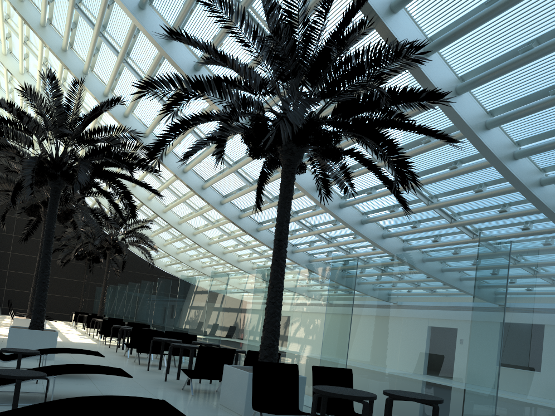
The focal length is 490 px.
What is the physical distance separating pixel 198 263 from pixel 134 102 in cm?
1592

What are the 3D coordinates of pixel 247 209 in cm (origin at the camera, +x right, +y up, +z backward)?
(-126, -9, -2040)

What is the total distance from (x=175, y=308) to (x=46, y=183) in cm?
630

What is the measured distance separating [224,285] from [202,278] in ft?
7.12

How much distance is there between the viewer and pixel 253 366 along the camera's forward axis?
616 cm

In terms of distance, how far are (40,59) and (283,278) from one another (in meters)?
17.1

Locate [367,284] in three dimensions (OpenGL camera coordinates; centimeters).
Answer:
(143, -120, -763)

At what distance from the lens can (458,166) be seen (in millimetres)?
11606

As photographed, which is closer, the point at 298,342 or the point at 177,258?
the point at 298,342

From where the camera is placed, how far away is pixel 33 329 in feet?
36.2

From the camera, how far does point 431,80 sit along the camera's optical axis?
9.33 metres

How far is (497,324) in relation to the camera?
207 inches

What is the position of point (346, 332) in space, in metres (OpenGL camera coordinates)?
(1.13, -2.00, -7.69)

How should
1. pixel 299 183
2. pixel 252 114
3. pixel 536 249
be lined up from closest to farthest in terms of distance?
pixel 536 249 < pixel 252 114 < pixel 299 183

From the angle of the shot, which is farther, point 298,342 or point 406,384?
point 298,342

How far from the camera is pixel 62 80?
69.7ft

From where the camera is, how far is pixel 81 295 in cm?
3150

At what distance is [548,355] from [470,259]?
1.54m

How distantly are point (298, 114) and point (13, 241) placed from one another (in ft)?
106

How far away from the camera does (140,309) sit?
1990cm

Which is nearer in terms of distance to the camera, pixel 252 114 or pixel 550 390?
pixel 550 390

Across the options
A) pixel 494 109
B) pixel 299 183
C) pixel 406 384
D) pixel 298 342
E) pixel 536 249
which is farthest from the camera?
pixel 299 183

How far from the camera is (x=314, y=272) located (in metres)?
9.12
